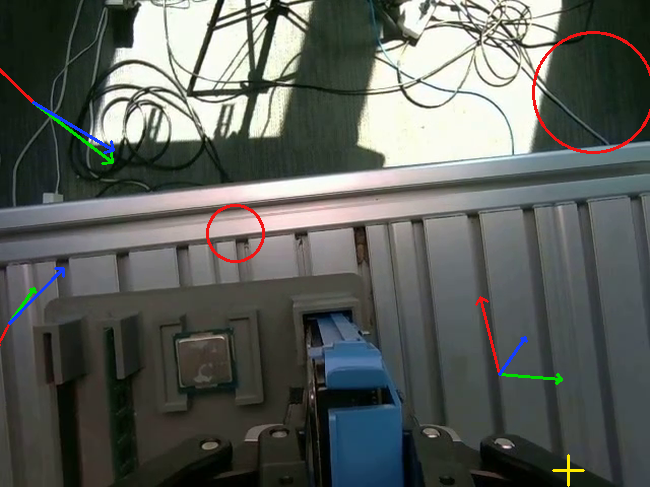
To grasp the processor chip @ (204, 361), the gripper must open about 34 millimeters.
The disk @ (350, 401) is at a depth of 116 millimeters.
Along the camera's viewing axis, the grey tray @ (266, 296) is 260 millimeters out.
